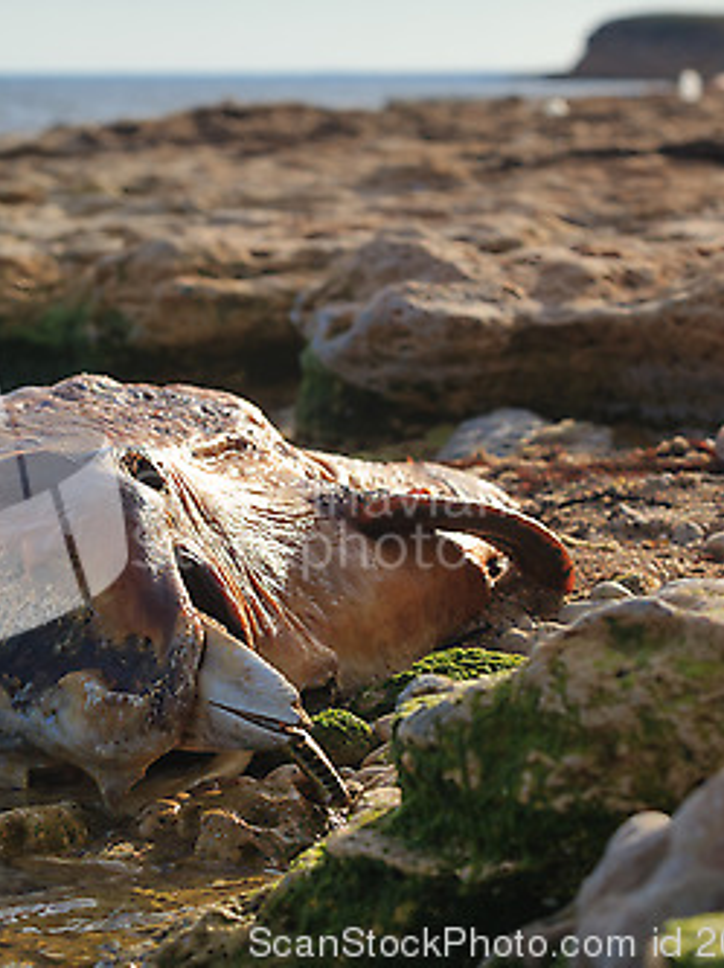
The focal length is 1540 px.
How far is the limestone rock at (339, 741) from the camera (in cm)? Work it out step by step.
Endpoints: (319, 711), (362, 761)
Physical size ≈ 15.3 cm
Size in the image = sqrt((362 - 319)^2 + (761 - 711)^2) = 66 px
Depth = focal length * physical size / size in the image = 1540 * 15.3 / 66 = 357.0 cm
